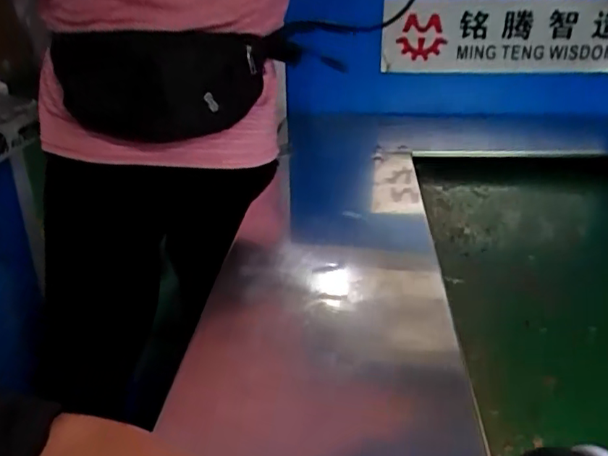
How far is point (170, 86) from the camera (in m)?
0.718
